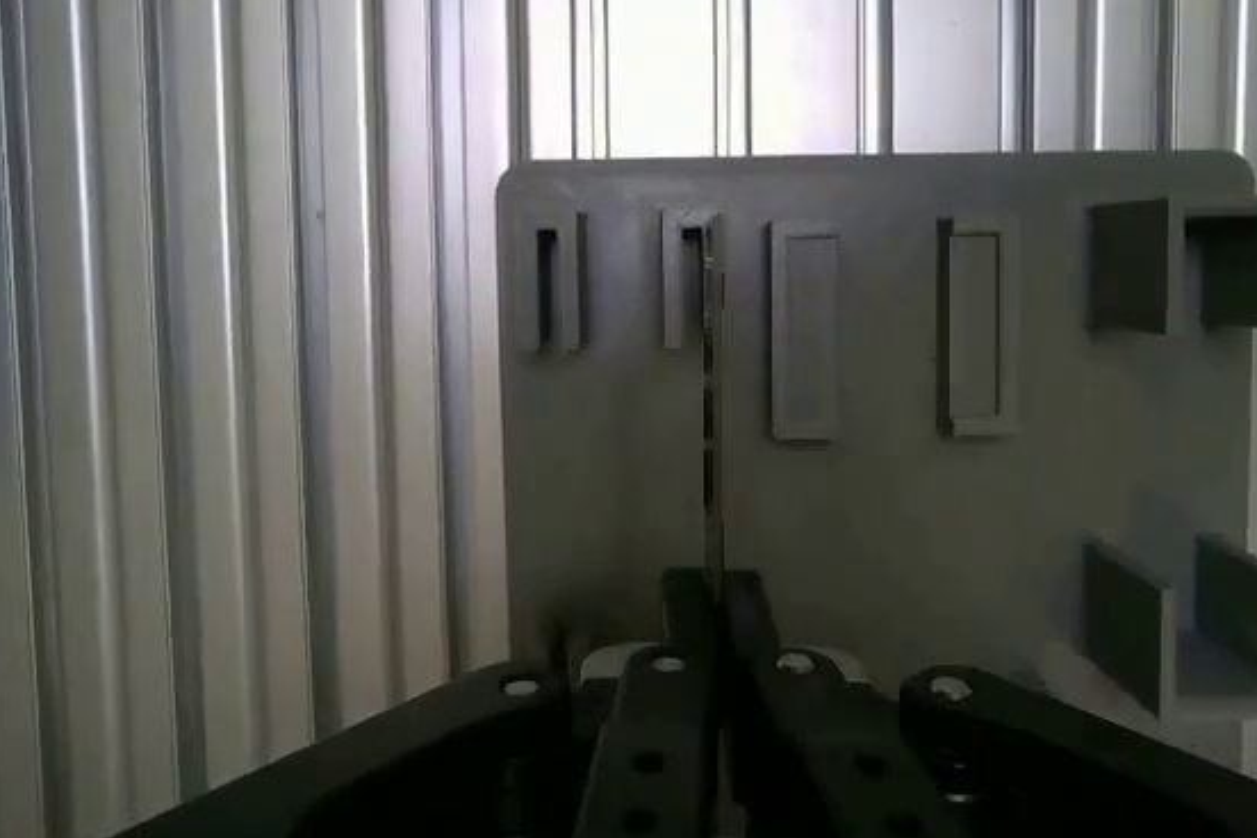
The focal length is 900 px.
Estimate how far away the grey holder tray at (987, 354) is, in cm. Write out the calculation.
Physical size: about 20.5 cm
Edge pixels: (506, 438), (1246, 438)
Apparent size = 1246 - 506 = 740 px
Distance = focal length * physical size / apparent size = 900 * 20.5 / 740 = 24.9 cm
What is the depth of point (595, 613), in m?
0.25
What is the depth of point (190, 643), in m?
0.26
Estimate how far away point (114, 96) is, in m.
0.25
